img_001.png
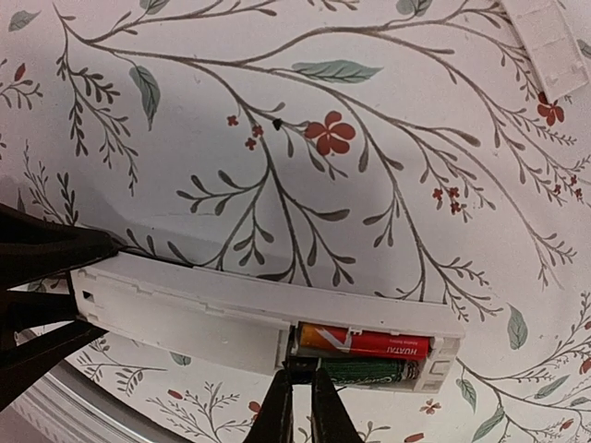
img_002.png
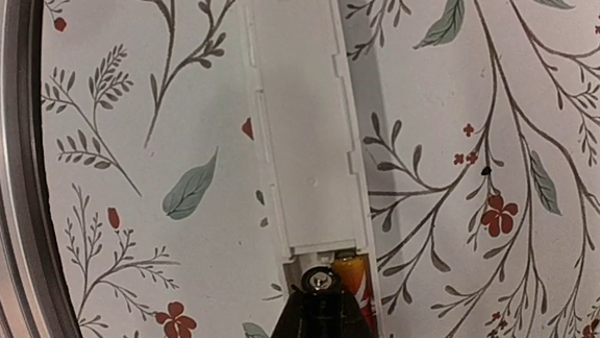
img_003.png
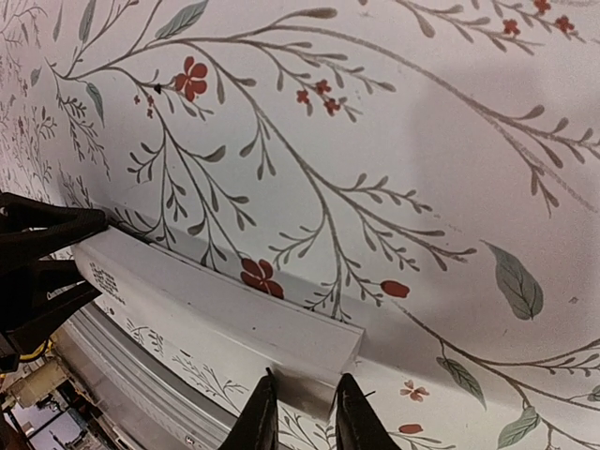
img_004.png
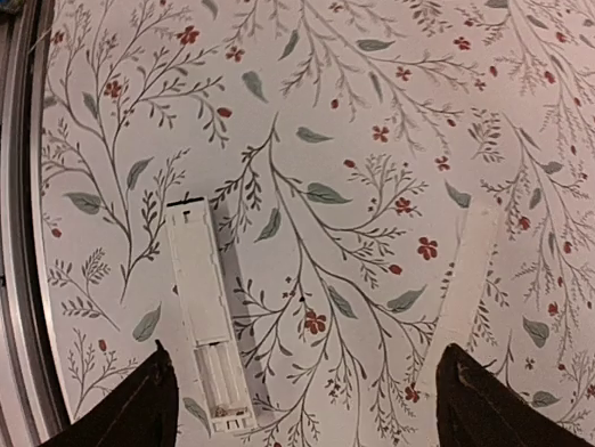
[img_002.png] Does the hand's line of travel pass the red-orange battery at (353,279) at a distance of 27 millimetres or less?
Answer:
yep
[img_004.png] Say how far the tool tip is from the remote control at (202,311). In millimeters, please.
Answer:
approx. 142 millimetres
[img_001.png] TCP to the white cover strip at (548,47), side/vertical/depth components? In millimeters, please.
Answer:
96 millimetres to the right / 112 millimetres up / 39 millimetres forward
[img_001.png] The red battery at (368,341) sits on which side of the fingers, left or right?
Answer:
right
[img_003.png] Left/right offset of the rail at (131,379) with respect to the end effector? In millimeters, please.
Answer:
169 millimetres to the left
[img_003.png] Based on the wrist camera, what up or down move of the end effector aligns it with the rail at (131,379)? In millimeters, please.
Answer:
165 millimetres down
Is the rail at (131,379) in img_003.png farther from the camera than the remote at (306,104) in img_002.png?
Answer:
yep
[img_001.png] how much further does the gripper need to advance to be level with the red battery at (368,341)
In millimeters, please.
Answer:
approx. 6 millimetres
